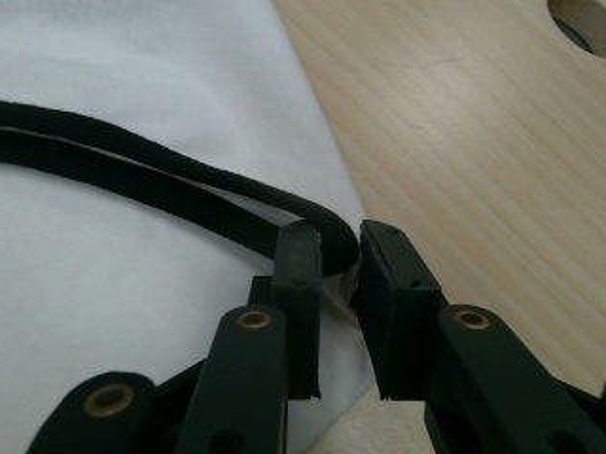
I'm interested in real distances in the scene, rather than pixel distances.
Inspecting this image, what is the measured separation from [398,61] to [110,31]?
0.11 metres

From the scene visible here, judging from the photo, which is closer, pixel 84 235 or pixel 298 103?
pixel 84 235

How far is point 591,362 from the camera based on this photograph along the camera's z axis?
139mm

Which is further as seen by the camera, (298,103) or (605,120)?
(605,120)

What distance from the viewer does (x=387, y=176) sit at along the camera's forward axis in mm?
144

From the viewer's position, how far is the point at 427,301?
7.3 centimetres

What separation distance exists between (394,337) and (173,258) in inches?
2.07

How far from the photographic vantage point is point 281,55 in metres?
0.15

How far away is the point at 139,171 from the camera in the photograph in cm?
11.8

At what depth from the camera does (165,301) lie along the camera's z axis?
3.59 inches

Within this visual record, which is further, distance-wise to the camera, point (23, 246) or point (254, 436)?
point (23, 246)

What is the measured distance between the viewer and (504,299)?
13.8 cm

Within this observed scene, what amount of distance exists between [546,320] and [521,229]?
3.3 centimetres

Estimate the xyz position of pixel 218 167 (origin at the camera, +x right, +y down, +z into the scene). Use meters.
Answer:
(-0.026, -0.018, 0.127)

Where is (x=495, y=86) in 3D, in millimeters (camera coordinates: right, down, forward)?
(84, -61, 179)

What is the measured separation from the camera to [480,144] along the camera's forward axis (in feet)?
0.53

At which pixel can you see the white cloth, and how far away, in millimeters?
(38, 284), 86 millimeters
